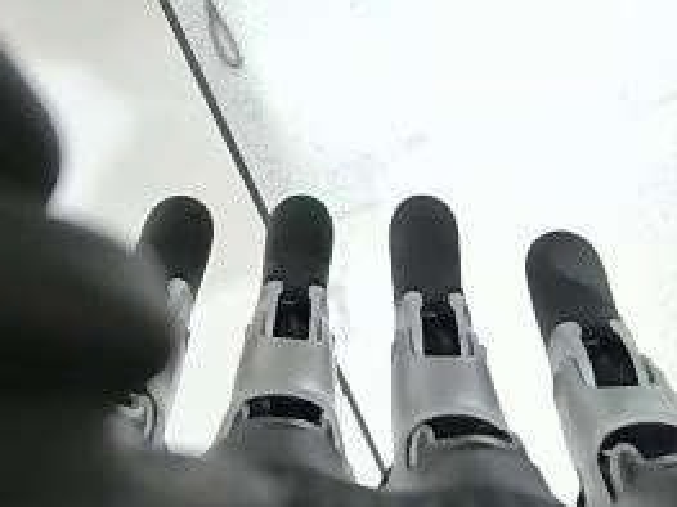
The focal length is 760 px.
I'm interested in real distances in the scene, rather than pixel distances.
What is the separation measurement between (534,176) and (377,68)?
0.449 ft

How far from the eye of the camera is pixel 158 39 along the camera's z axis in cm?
43.5

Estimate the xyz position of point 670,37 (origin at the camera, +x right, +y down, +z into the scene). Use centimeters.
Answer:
(22.2, -14.6, 52.0)

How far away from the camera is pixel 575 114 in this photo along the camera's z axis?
1.769 ft

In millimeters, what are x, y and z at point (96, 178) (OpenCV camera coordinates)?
(-103, -32, 317)

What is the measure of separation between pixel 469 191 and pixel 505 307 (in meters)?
0.10

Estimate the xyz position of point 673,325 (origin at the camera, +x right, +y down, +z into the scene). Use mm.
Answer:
(248, 52, 591)

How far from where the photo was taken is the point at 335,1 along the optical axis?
51.2 centimetres

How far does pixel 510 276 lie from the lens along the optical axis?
0.58m

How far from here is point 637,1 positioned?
1.680 ft

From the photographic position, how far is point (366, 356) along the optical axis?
59.5cm

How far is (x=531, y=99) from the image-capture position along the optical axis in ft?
1.76

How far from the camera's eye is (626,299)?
58.5cm

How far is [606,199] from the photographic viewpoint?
0.56 metres

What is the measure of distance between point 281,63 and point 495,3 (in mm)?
149
